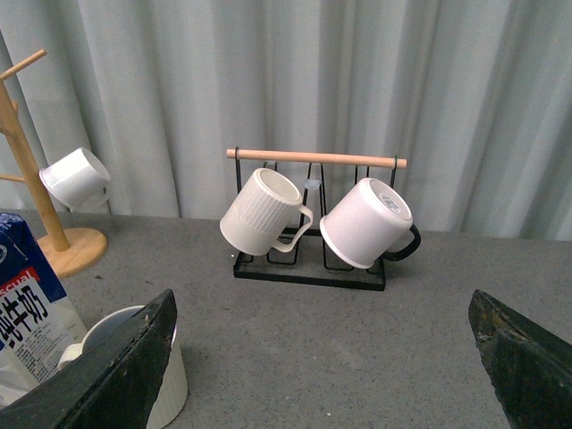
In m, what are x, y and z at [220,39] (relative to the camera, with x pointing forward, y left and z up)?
(0.518, 0.097, 0.262)

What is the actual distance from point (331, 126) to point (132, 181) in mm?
375

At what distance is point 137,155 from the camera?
623 millimetres

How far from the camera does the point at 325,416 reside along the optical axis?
35.6cm

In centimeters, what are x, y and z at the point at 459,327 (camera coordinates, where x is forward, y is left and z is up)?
(45.6, -22.4, -14.0)

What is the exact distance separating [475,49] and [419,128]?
14.3cm

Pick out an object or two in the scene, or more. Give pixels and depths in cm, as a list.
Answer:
- cup [173,388]: 33.4 cm

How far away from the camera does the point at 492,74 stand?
0.518 meters

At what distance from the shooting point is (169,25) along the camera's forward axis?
527 millimetres

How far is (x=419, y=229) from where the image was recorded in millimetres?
686

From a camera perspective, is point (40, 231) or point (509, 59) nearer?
point (509, 59)

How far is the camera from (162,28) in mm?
532

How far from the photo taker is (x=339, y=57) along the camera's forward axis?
0.555 metres

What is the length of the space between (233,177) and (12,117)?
0.979 ft

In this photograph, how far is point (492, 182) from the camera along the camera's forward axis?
64.1cm

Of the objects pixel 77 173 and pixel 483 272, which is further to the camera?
pixel 483 272

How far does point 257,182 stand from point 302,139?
18.3 centimetres

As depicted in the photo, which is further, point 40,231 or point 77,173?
point 40,231
